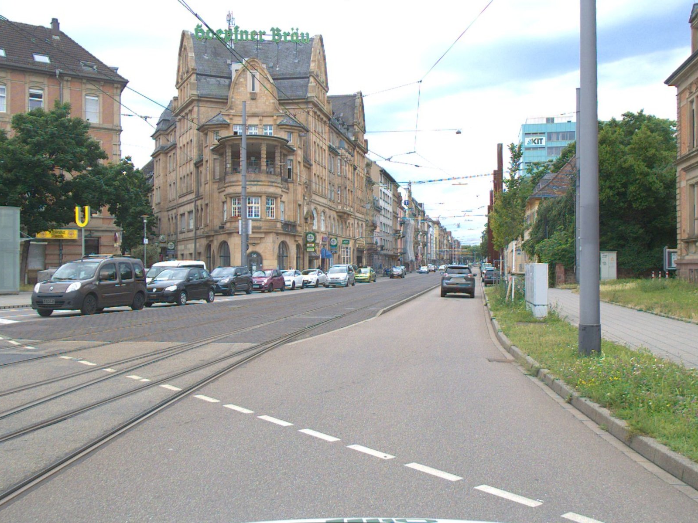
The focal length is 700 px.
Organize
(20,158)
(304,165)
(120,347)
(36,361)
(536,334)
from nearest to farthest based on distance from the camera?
(36,361), (120,347), (536,334), (20,158), (304,165)

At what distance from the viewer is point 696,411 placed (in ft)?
21.4

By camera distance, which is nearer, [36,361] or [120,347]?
[36,361]

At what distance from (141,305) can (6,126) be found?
115 ft

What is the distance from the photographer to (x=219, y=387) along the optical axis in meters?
8.75

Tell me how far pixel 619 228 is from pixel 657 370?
1645 inches

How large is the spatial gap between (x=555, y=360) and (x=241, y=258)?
5254 centimetres

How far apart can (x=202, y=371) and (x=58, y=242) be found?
48395 millimetres

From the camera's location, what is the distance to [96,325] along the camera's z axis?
17.7m

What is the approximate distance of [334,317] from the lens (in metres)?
20.4

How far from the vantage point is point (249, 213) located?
61.5 meters

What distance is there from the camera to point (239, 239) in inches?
2431

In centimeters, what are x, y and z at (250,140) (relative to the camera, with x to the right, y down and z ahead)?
(-860, -1008, 6123)

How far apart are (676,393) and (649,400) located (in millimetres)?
340

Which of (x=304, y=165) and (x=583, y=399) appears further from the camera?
(x=304, y=165)

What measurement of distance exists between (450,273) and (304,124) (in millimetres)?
44467

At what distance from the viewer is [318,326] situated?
17.6m

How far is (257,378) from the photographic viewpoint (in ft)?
30.3

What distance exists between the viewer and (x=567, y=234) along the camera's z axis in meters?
50.9

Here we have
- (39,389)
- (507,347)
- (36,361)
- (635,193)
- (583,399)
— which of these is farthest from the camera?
(635,193)

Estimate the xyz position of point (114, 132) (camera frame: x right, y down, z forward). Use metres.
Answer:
(-18.77, -9.83, 56.23)

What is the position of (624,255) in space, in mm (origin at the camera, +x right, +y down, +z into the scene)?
(18490, -368, 47387)

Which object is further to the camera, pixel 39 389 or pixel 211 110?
pixel 211 110
